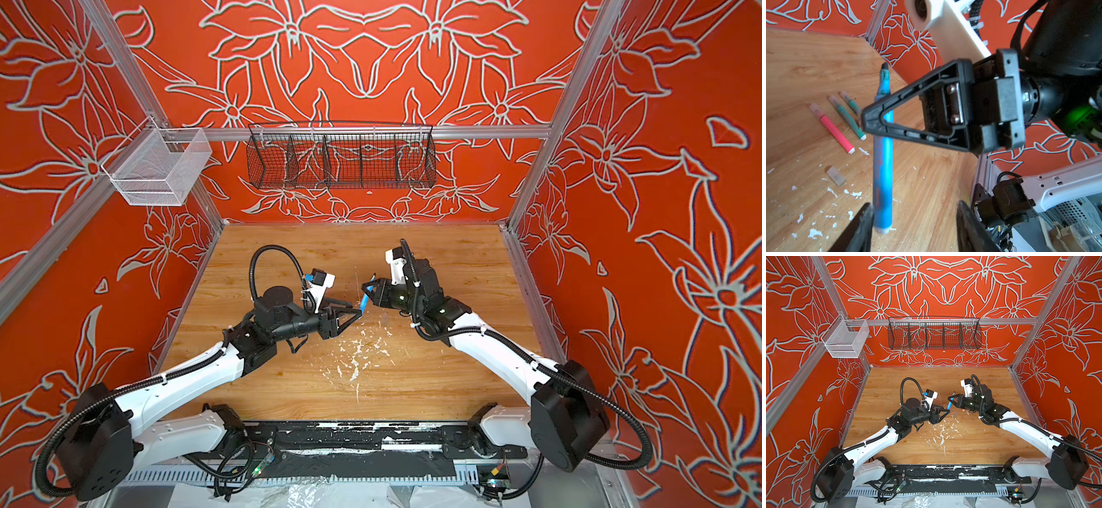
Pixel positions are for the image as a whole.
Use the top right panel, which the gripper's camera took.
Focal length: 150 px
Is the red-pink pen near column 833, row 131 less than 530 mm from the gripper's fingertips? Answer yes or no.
yes
